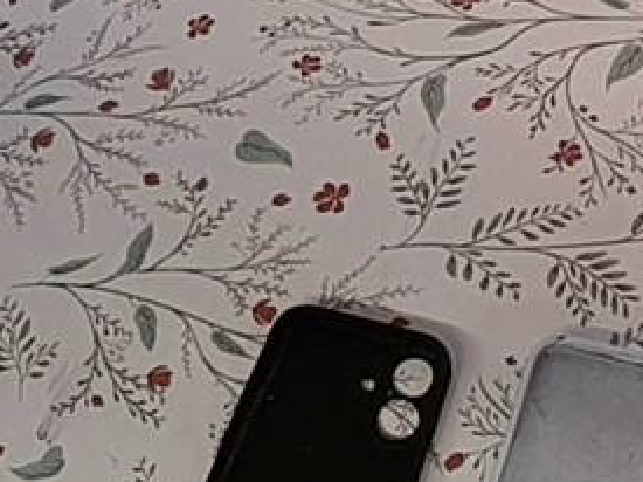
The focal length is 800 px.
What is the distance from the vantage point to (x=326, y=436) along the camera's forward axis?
0.994 feet

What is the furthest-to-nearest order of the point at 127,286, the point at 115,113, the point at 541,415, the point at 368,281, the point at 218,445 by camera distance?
1. the point at 115,113
2. the point at 127,286
3. the point at 368,281
4. the point at 218,445
5. the point at 541,415

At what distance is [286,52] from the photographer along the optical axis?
16.00 inches

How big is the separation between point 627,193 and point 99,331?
24.2 centimetres

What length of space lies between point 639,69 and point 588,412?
166 millimetres

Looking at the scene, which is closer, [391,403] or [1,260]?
[391,403]

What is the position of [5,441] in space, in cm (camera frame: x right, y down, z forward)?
(-14.2, 9.2, 33.4)

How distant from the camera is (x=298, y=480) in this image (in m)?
0.30

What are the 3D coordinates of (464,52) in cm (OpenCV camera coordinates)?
(7.1, -9.1, 38.1)

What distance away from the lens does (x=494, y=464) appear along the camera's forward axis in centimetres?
27.9

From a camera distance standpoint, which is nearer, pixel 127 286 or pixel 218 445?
pixel 218 445

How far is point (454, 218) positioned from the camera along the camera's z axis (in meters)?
0.34

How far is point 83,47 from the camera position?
44.6 cm

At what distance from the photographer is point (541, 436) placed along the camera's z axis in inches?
11.26

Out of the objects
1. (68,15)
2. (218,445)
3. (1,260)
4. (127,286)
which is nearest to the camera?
(218,445)

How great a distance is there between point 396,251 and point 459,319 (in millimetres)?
41

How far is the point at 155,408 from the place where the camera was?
328 millimetres

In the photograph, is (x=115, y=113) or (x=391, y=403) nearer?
(x=391, y=403)

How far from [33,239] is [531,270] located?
24.1cm

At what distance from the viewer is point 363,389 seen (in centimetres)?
31.0

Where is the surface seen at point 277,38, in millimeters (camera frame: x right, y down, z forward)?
(-22, -107, 412)

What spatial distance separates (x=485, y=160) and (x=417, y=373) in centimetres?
10.1

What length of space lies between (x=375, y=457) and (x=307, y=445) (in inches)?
1.07
